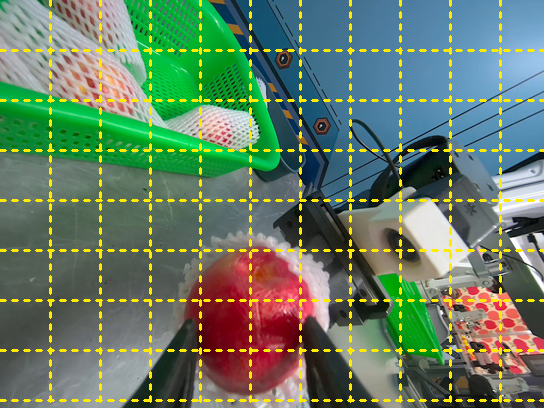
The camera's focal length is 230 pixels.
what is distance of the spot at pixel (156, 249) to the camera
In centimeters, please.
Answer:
22.6 centimetres
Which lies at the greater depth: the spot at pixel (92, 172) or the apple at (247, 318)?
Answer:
the spot at pixel (92, 172)
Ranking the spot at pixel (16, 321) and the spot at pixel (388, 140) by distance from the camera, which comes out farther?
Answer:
the spot at pixel (388, 140)
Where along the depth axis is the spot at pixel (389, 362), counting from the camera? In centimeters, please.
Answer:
67.7 centimetres
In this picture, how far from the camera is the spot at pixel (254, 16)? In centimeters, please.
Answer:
58.1 centimetres
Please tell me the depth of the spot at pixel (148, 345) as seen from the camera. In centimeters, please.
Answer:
18.8 centimetres
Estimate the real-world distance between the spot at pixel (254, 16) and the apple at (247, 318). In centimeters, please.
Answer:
70.1 centimetres
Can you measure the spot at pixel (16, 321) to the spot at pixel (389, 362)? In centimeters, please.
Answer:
80.7 centimetres
